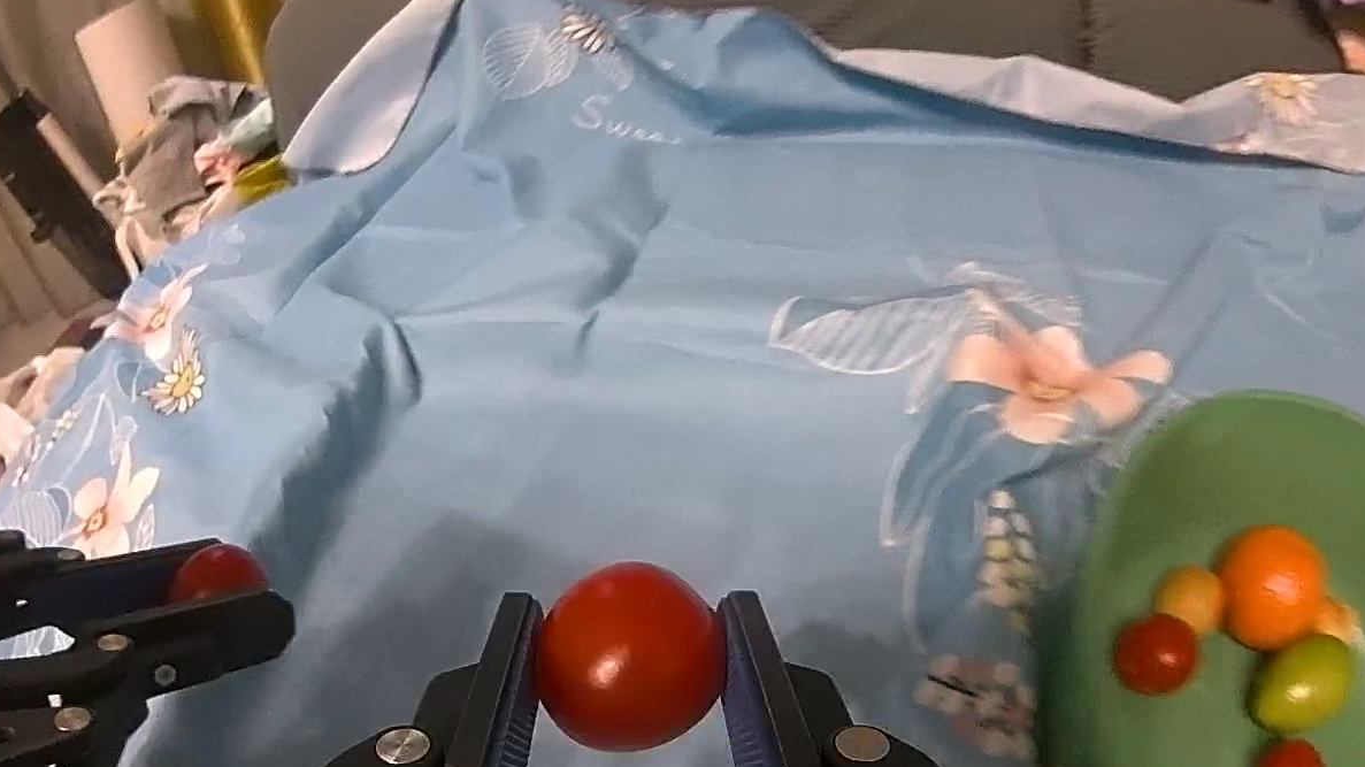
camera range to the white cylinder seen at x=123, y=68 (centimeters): 80.6
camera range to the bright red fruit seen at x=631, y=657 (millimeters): 101
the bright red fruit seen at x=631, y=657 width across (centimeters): 3.1
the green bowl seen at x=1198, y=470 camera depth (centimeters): 17.8
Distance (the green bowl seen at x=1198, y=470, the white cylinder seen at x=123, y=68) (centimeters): 131.9
